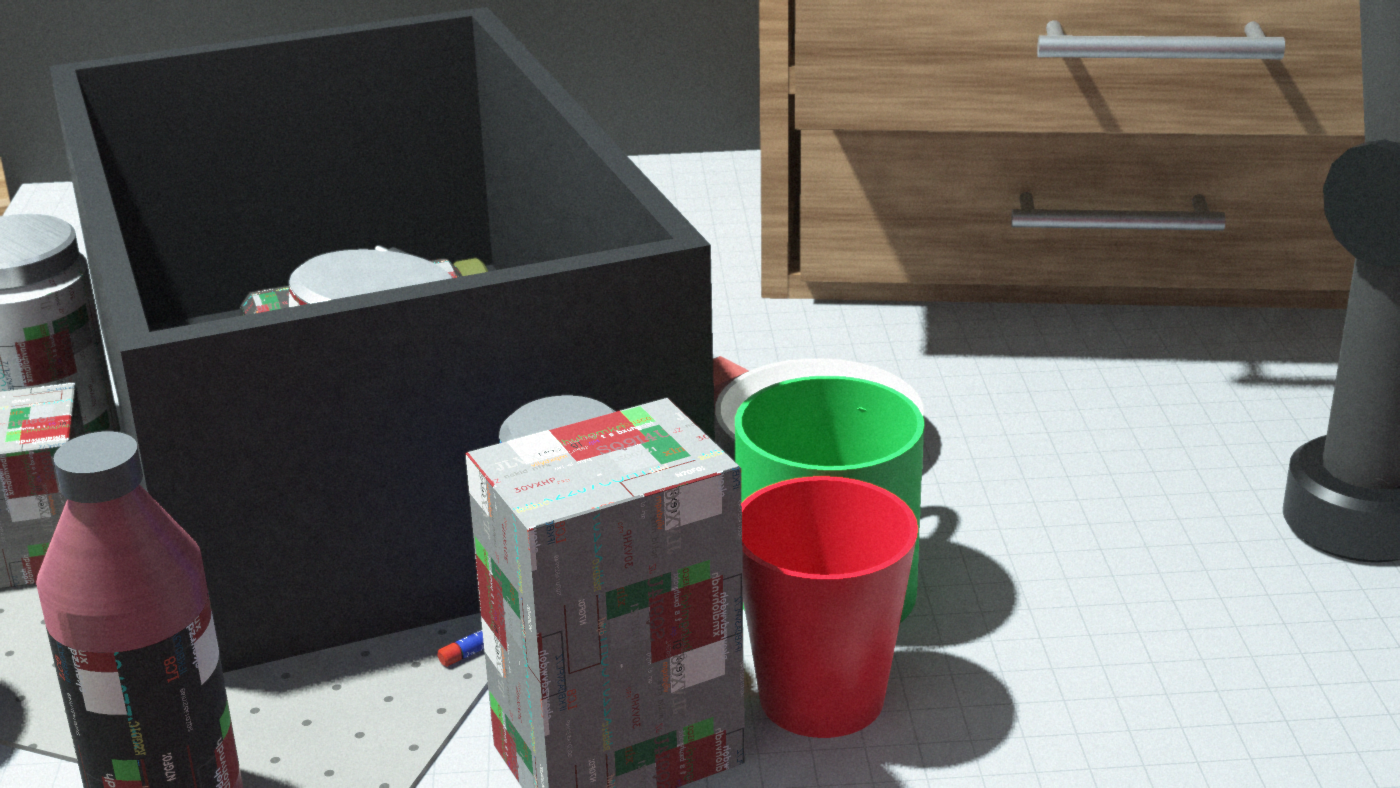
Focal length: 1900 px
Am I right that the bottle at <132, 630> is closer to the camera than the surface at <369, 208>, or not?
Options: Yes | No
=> Yes
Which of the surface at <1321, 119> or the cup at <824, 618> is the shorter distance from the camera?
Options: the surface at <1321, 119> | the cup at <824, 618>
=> the cup at <824, 618>
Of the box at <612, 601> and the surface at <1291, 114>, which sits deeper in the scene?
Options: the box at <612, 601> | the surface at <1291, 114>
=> the surface at <1291, 114>
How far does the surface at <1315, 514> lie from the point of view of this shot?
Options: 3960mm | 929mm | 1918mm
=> 929mm
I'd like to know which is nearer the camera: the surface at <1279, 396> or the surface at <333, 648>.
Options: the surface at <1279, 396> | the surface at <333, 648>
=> the surface at <333, 648>
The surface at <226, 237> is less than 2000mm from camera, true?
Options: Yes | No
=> Yes
